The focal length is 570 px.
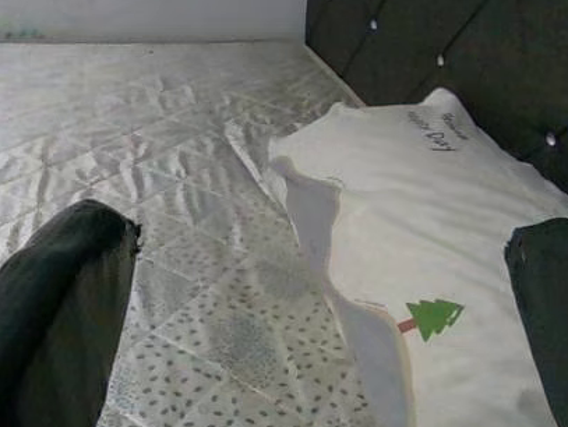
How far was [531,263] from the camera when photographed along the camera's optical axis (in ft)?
0.32

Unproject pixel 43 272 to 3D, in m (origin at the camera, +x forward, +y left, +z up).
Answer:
(0.072, 0.031, -0.008)

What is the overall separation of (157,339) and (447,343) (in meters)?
0.31

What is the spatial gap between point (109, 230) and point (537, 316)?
7.3cm

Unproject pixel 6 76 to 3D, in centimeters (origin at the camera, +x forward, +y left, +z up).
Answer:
(122.4, 60.4, 29.9)

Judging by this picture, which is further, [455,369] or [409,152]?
[409,152]

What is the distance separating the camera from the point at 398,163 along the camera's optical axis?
67.5cm

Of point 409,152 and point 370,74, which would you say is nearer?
point 409,152

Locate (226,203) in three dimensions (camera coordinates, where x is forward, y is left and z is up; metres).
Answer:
(0.876, 0.088, 0.016)

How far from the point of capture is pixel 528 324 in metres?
0.10

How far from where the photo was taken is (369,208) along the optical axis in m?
0.63

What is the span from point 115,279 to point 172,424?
1.599ft

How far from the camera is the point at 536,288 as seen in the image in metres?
0.10

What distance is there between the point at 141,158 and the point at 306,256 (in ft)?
1.26

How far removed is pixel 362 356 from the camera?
0.58 meters

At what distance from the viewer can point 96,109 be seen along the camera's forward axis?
3.662 ft

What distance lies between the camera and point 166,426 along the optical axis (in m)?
0.53

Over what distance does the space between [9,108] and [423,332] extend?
0.93 meters

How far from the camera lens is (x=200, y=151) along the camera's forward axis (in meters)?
1.01

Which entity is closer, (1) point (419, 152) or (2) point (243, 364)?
(2) point (243, 364)

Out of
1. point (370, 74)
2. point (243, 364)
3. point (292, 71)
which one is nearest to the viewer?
point (243, 364)

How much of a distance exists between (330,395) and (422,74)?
64.3 cm

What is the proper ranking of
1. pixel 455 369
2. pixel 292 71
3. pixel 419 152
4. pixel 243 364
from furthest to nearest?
1. pixel 292 71
2. pixel 419 152
3. pixel 243 364
4. pixel 455 369
